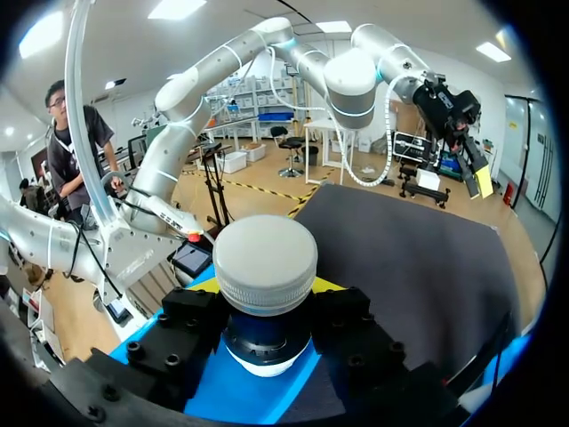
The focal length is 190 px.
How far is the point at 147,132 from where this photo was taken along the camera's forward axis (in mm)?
734

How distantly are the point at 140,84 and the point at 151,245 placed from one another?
5.600 m

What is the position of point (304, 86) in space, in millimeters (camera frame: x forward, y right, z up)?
(3519, 675, 2702)

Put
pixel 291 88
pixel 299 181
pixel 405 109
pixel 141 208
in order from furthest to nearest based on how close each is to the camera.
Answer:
1. pixel 291 88
2. pixel 405 109
3. pixel 299 181
4. pixel 141 208

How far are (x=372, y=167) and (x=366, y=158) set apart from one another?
0.468 m

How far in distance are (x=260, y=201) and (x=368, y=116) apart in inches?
65.19

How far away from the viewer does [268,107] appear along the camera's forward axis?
4.048 meters

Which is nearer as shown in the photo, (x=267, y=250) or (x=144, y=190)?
(x=267, y=250)

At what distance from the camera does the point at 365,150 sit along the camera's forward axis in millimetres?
3413

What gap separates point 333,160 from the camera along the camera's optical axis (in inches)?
107.64

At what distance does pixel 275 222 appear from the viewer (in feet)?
0.268

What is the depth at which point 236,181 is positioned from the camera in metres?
2.422

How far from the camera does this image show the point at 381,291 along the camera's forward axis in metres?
0.245

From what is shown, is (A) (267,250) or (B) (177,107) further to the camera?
(B) (177,107)

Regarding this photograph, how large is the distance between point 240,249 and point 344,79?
324 millimetres

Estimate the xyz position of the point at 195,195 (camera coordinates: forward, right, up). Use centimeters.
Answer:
(217.6, -97.2, 15.9)

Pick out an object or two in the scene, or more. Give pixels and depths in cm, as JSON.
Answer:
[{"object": "cap", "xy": [264, 262], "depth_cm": 6.4}]

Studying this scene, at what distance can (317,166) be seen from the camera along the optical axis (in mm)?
2702
